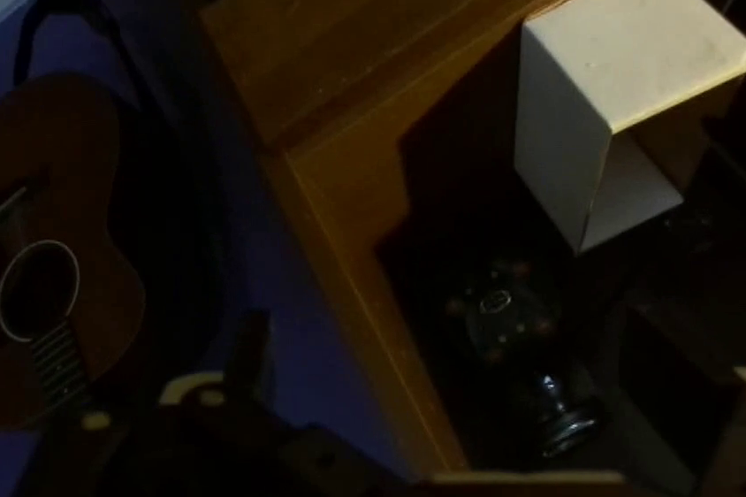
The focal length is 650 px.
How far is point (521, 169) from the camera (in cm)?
46.4
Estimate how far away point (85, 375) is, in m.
0.693
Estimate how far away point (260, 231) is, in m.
0.850
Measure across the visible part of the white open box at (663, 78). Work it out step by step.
True span: about 15.6 cm
Opposite edges: (515, 159), (744, 35)
Span in pixels = sqrt((744 - 515)^2 + (159 - 35)^2) = 260 px
